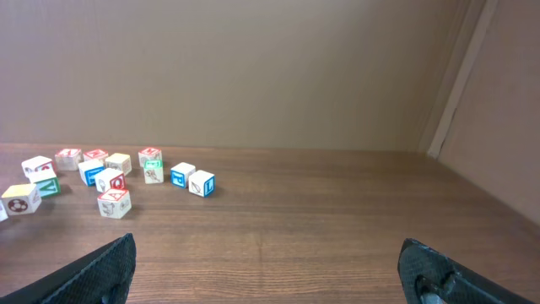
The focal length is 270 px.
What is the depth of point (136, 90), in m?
0.554
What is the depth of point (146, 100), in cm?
56.5
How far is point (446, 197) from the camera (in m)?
0.516
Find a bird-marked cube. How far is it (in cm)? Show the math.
Position in the image: (182, 170)
Edges: (177, 185), (186, 163)
Apparent span = sqrt((186 - 177)**2 + (185 - 163)**2) = 24 px
Actual span ~ 4.0 cm
Depth = focal length * actual span / apparent span = 270 * 4.0 / 24 = 45.0 cm
